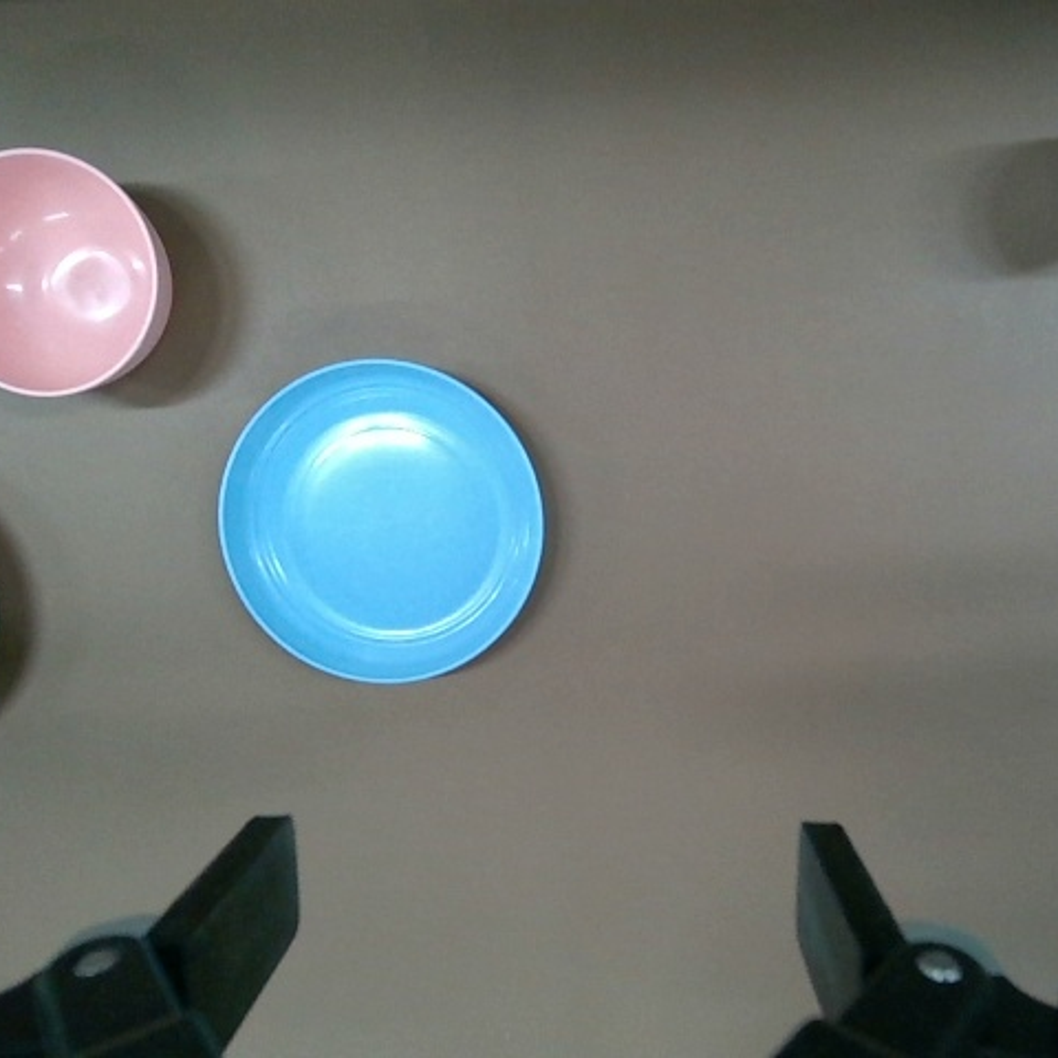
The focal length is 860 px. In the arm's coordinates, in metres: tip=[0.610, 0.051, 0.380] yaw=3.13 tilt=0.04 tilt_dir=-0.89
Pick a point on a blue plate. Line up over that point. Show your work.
Blue plate: pixel (378, 497)
Where the gripper would land: (602, 573)
Gap right in the picture ≈ -0.141 m
Gap up in the picture ≈ 0.051 m
Picture right, in the arm's axes = (cos(yaw), sin(yaw)) = (cos(3.13), sin(3.13)) = (-1.000, 0.012)
Picture up, in the arm's axes = (-sin(yaw), cos(yaw)) = (-0.012, -1.000)
Move = gap right · picture right + gap up · picture up = -0.141 · (-1.000, 0.012) + 0.051 · (-0.012, -1.000) = (0.140, -0.053) m
New position = tip + move = (0.610, 0.051) + (0.140, -0.053) = (0.750, -0.002) m
Distance to move = √(0.140² + (-0.053)²) = 0.150 m
Lined up before moving (within 0.02 m)? 0.150 ≥ 0.02, so no
